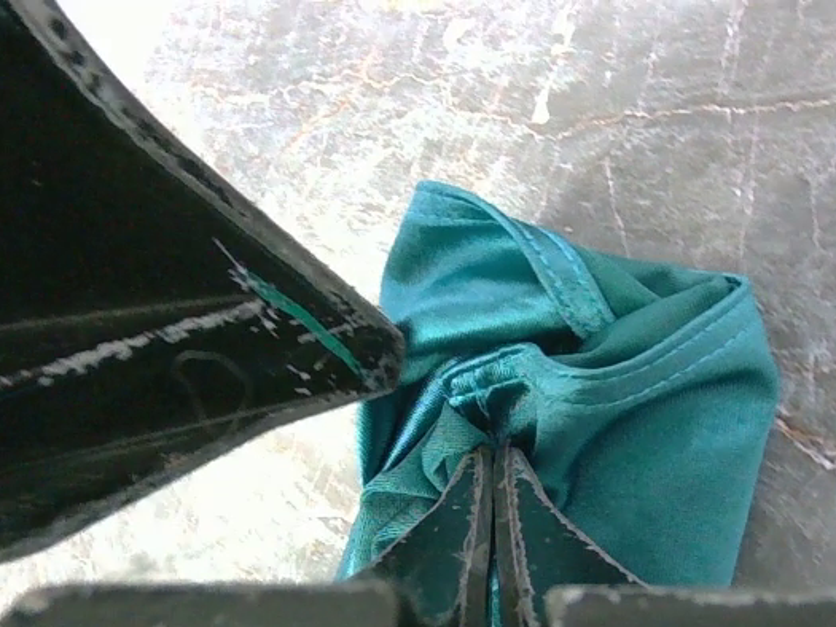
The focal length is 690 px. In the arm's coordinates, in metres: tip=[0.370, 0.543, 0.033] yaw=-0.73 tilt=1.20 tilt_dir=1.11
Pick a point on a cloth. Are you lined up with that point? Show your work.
Cloth: at (588, 354)
Where the gripper would land if lowered vertically: (495, 461)
Gap right in the image ≈ 0.027 m
Gap up in the image ≈ 0.018 m
Image right, in the arm's axes = (cos(yaw), sin(yaw)) = (cos(-0.73), sin(-0.73)) = (0.745, -0.667)
Image up, in the arm's axes = (-sin(yaw), cos(yaw)) = (0.667, 0.745)
Move = gap right × image right + gap up × image up = 0.027 × (0.745, -0.667) + 0.018 × (0.667, 0.745) = (0.032, -0.005) m
Target = tip + move = (0.370, 0.543) + (0.032, -0.005) = (0.402, 0.538) m
Distance to move = √(0.032² + (-0.005)²) = 0.032 m
Lined up (within 0.02 m)? 0.032 ≥ 0.02, so no
